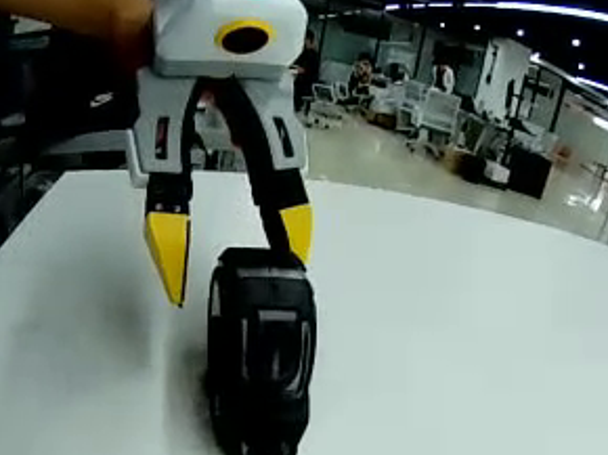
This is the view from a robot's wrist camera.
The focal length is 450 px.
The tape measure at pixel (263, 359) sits 0.2 metres from the camera.
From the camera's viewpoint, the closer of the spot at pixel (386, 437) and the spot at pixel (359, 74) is the spot at pixel (386, 437).
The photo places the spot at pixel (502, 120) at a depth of 4.8 metres.
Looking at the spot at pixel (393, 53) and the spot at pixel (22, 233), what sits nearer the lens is the spot at pixel (22, 233).
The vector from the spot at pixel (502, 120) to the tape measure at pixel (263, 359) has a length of 5.3 metres.
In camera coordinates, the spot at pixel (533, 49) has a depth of 5.0 metres.
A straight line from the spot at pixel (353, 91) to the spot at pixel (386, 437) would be 5.7 metres long.
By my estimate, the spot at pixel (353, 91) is 5.5 metres from the camera.
